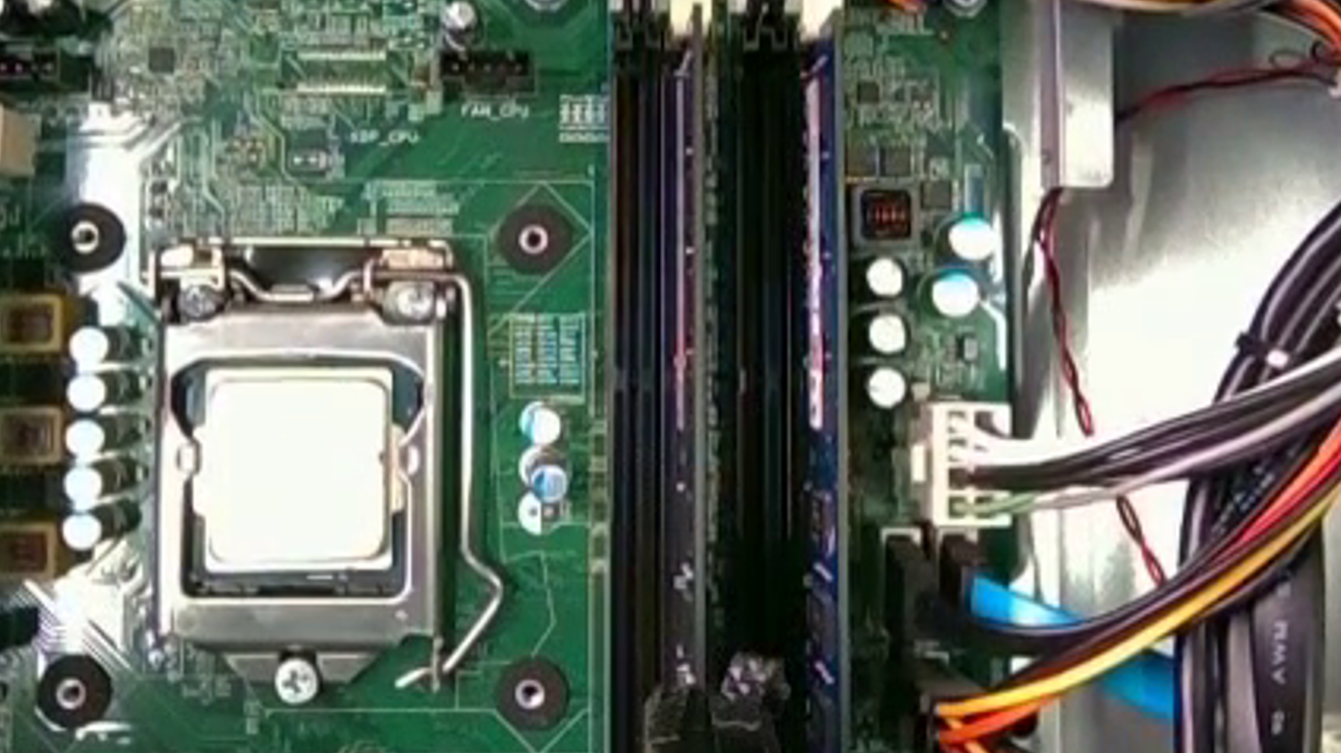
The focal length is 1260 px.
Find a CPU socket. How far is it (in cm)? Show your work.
Pixel: (314, 355)
Edge pixels: (314, 245), (314, 659)
Apparent span = 659 - 245 = 414 px
True span ≈ 6.8 cm
Distance from the camera = focal length · true span / apparent span = 1260 · 6.8 / 414 = 20.7 cm
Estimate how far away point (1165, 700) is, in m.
0.171
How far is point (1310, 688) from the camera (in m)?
0.154
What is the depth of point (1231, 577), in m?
0.159
